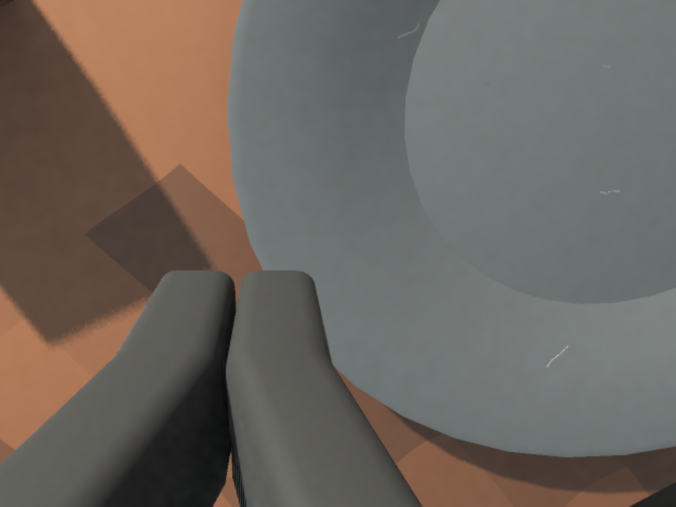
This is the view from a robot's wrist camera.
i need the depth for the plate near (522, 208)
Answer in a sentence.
That's 0.213 m.
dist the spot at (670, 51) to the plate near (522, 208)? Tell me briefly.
Somewhere around 0.054 m.
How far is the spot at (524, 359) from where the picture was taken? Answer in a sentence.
The spot at (524, 359) sits about 0.228 m away.
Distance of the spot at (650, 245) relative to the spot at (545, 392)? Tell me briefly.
Best guess: 0.052 m.
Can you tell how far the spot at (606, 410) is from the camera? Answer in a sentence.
That's 0.231 m.
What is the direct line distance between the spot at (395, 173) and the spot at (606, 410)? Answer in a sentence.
My estimate is 0.098 m.
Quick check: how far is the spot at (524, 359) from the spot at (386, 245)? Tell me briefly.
0.057 m
